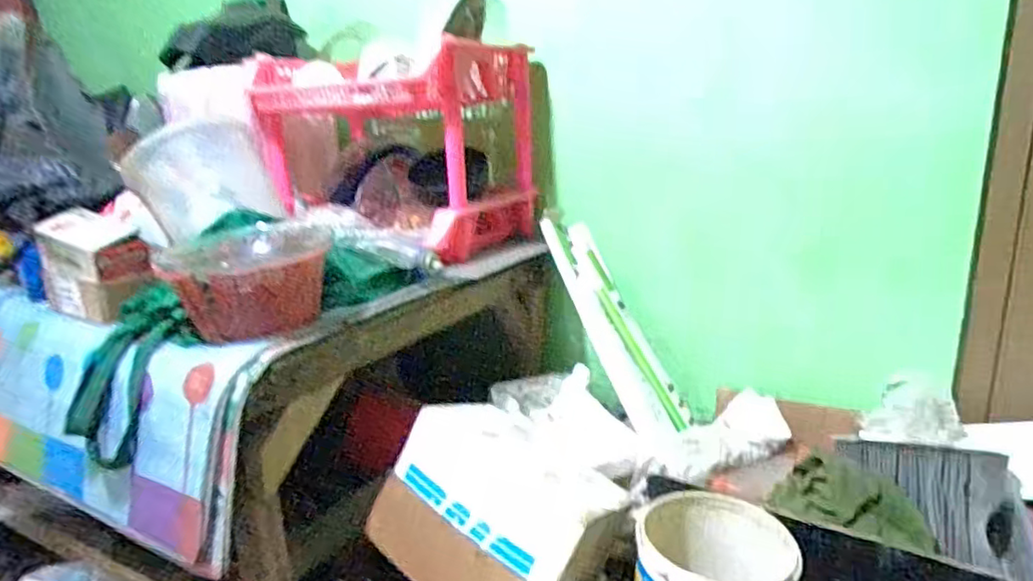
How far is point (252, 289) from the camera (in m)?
0.753
